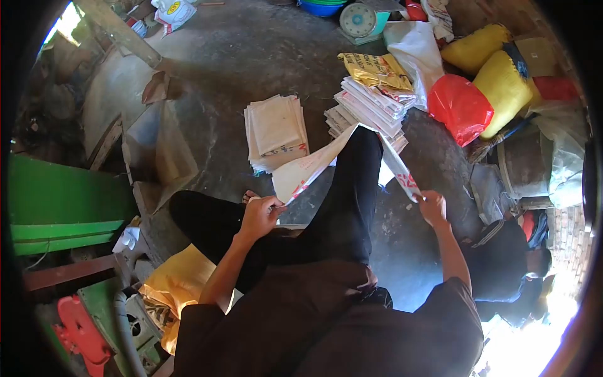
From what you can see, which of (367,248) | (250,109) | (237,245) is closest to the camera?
(237,245)

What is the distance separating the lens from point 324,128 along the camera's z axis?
988mm

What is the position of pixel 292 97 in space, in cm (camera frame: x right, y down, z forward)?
(-6.2, -45.4, 91.1)

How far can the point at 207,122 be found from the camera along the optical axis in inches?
40.20

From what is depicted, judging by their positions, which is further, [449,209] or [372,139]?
[449,209]

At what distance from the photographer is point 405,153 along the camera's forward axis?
38.91 inches

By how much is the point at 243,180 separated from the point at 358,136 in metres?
0.685

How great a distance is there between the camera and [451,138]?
3.348 ft

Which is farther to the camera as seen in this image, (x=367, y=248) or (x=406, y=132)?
(x=406, y=132)

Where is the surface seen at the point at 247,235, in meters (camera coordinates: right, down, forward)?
(-0.134, 0.115, 0.436)

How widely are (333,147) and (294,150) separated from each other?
42.4 centimetres

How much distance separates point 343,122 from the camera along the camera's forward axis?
902 millimetres

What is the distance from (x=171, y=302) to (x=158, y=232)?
68.7 cm

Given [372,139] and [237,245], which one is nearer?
[237,245]

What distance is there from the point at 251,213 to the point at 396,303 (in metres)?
1.090

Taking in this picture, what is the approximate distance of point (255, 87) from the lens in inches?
39.87

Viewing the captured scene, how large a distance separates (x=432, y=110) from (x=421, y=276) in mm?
1055

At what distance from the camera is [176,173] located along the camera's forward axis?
1066 mm

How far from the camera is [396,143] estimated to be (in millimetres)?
907

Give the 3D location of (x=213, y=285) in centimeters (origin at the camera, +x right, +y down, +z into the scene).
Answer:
(-21.1, 22.8, 37.1)

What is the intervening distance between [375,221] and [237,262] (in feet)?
2.544

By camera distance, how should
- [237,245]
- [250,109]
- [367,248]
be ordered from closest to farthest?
[237,245] → [367,248] → [250,109]

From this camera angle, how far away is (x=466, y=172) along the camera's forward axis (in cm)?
102.2
